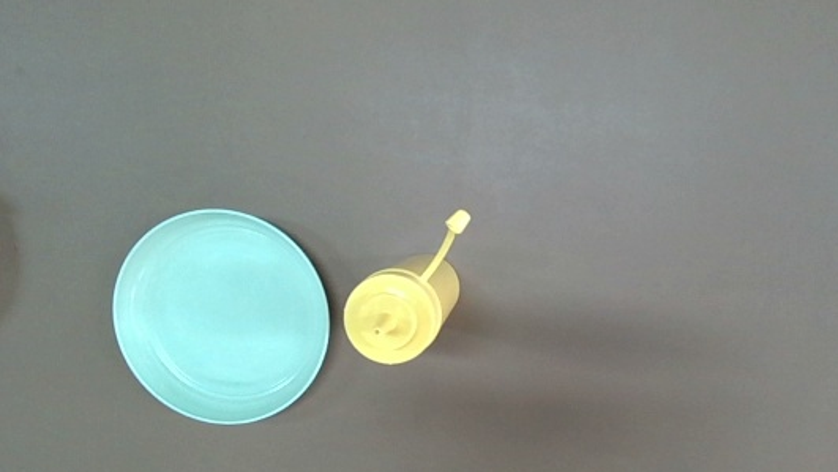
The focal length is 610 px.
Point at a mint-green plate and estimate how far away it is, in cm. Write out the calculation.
Location: (218, 299)
Edges: (114, 317), (329, 317)
Size in pixels = 329 - 114 = 215 px
Actual size ~ 19.5 cm
Distance = focal length * actual size / size in pixels = 610 * 19.5 / 215 = 55.3 cm
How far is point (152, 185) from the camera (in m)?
0.56
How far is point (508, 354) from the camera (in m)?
0.58
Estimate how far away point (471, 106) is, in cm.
54.5
